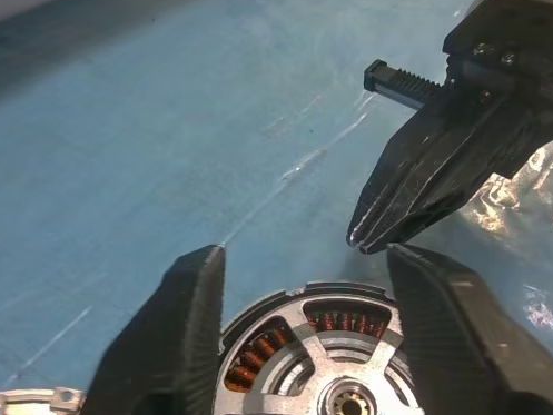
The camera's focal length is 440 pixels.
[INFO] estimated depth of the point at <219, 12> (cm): 46
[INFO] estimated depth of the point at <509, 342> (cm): 7
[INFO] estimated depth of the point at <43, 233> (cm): 23
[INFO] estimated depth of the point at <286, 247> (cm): 21
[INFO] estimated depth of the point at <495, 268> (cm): 20
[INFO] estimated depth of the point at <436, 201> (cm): 14
